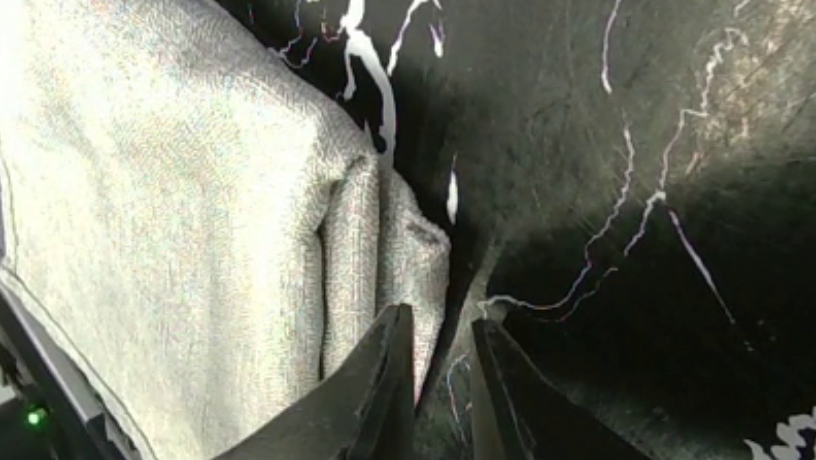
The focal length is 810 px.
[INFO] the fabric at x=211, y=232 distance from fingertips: 3.2 inches.
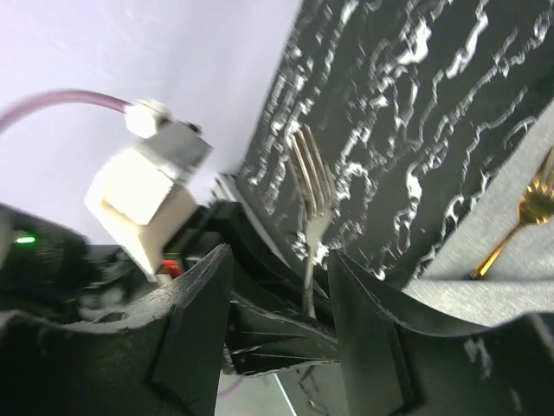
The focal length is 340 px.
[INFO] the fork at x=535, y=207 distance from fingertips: 8.0 inches.
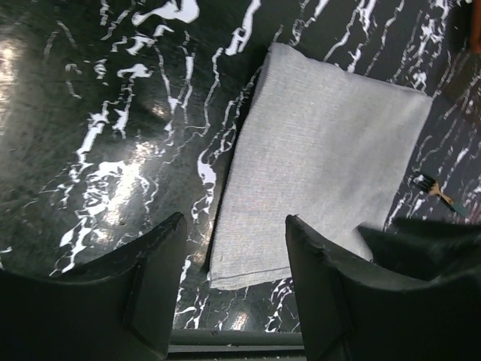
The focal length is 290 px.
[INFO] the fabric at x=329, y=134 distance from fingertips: 8.1 inches.
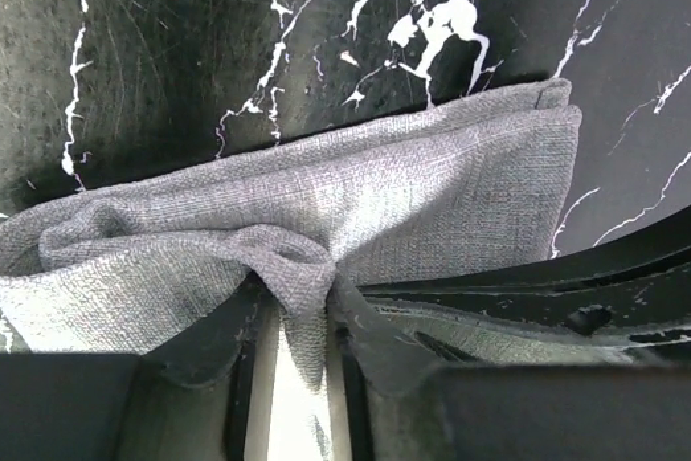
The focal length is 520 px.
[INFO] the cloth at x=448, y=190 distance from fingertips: 1.9 inches.
